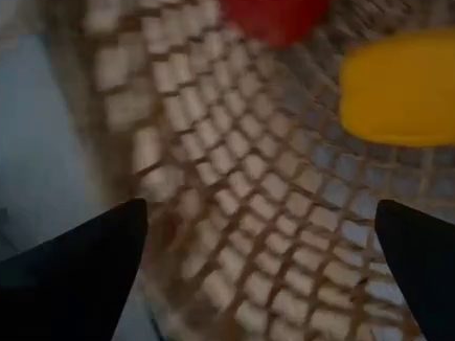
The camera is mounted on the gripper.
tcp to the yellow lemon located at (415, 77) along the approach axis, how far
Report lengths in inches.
4.2 inches
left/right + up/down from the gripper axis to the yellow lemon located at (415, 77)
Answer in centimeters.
right by 9.4 centimeters, then up by 3.3 centimeters
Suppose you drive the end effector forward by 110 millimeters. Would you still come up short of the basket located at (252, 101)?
yes
